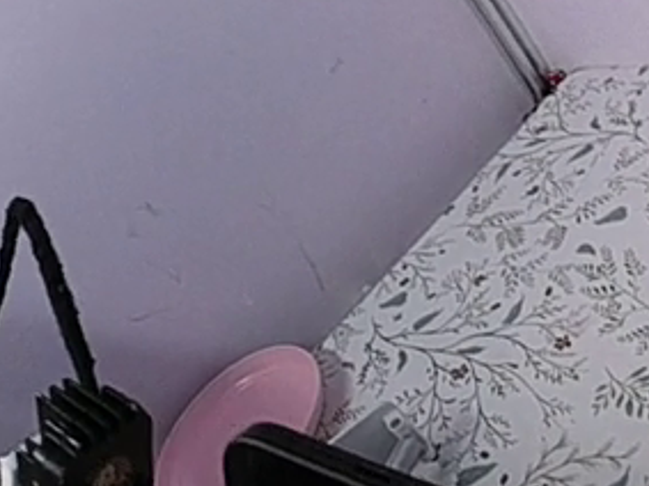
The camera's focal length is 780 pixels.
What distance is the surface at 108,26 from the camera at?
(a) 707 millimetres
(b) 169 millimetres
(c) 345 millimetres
a
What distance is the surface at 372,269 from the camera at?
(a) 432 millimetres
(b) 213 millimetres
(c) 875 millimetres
c
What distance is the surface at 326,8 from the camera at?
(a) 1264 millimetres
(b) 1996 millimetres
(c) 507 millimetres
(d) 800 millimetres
d
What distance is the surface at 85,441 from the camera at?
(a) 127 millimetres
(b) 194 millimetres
b
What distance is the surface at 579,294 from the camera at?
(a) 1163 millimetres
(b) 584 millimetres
b
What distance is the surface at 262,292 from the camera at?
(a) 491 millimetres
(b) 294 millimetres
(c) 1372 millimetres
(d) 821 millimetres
d
